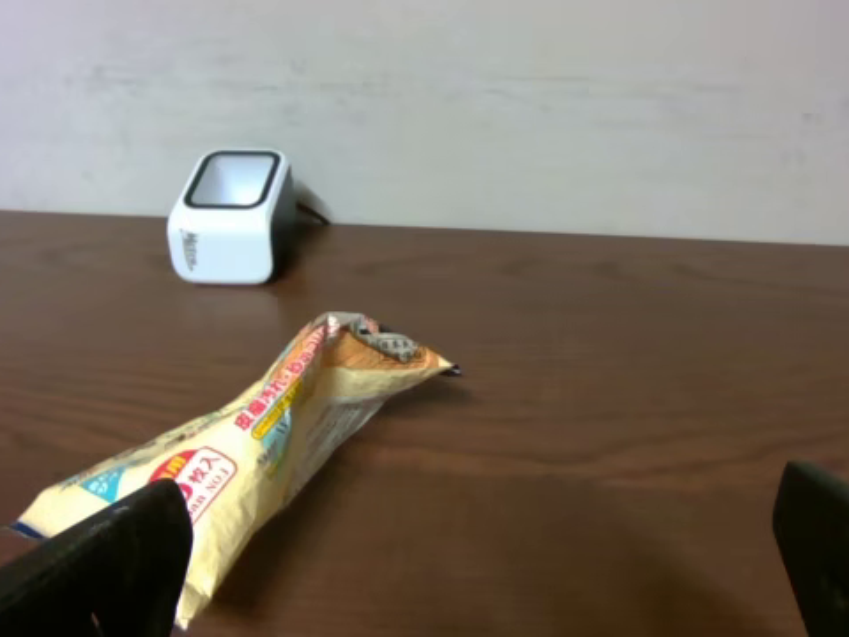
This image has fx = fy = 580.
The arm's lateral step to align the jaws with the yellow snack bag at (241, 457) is 3.7 inches left.
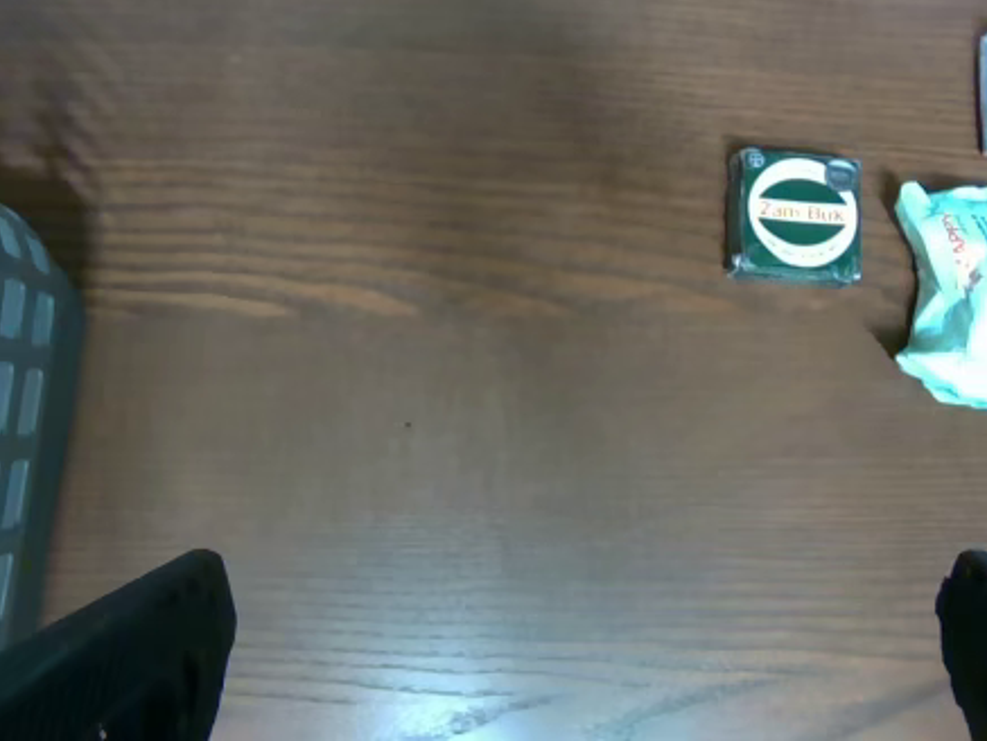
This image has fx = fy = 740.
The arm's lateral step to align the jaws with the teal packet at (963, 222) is 7.6 inches right.
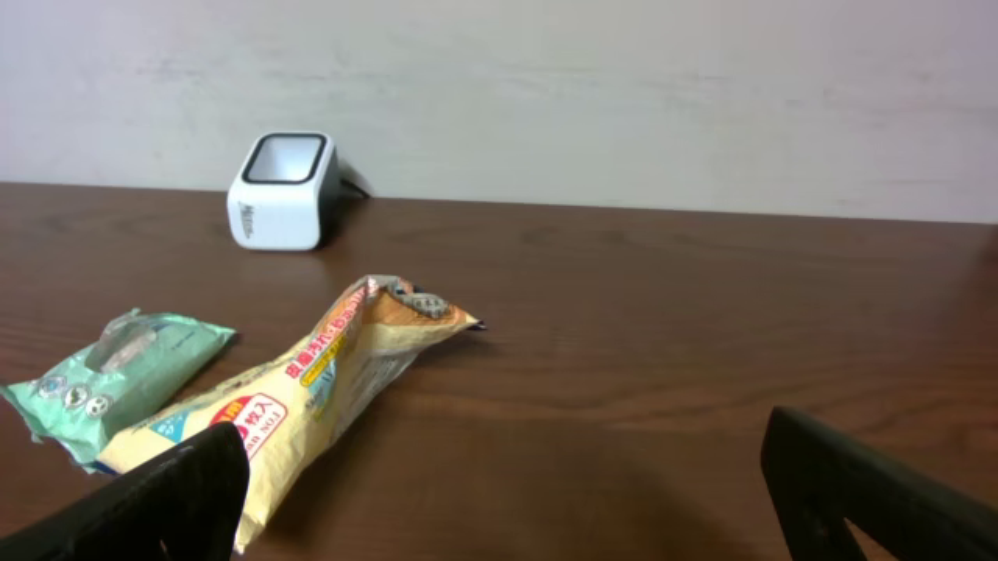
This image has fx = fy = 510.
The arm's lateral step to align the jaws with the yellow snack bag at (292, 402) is 3.7 inches left.
